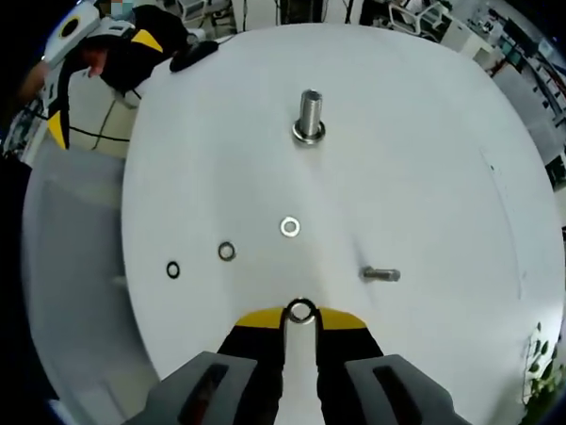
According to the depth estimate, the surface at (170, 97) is twenty-six centimetres from the camera.
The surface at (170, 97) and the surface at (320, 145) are twenty-seven centimetres apart.
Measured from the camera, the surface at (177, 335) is sixteen centimetres away.
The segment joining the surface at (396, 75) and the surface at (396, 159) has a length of twenty centimetres.
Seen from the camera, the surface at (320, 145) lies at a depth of twenty-one centimetres.
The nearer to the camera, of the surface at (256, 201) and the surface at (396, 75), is the surface at (256, 201).
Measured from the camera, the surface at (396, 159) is twenty centimetres away.
